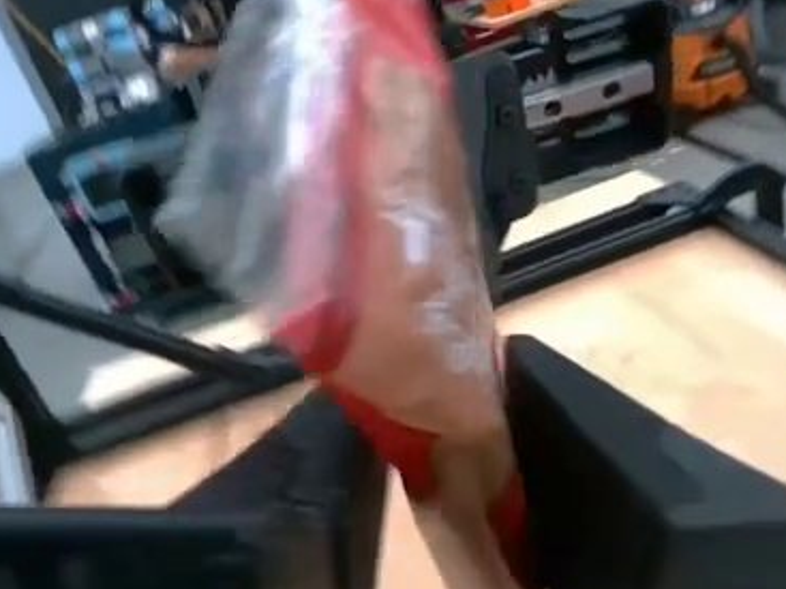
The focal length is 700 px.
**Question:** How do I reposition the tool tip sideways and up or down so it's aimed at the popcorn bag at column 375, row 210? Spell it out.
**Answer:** left: one centimetre / up: three centimetres

